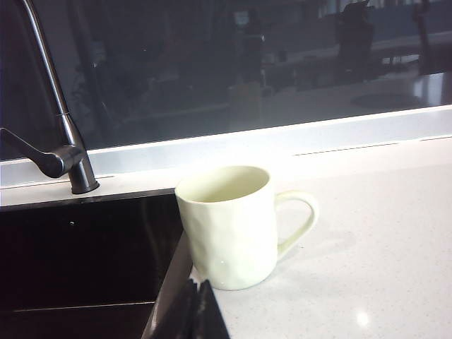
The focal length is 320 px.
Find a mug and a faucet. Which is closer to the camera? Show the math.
Mug: pixel (228, 204), depth ≈ 25.1 cm
Faucet: pixel (69, 159), depth ≈ 53.4 cm
Depths: 25.1 < 53.4
Answer: mug
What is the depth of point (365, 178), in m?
0.471
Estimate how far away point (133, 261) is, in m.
0.378
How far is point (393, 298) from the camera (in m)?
0.255
